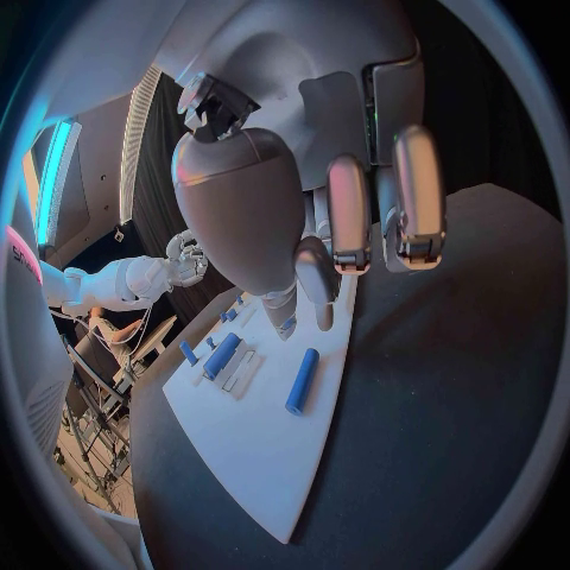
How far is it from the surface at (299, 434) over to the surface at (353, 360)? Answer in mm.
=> 68 mm
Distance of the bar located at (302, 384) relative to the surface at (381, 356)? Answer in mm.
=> 69 mm
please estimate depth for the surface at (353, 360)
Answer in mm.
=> 130 mm
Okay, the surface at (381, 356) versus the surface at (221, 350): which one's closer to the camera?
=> the surface at (381, 356)
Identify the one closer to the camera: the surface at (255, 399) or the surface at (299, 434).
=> the surface at (299, 434)
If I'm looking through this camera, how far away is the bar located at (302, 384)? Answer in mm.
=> 117 mm
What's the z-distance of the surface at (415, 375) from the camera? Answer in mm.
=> 88 mm
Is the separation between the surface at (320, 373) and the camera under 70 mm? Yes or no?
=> no
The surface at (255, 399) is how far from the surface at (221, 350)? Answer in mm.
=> 82 mm
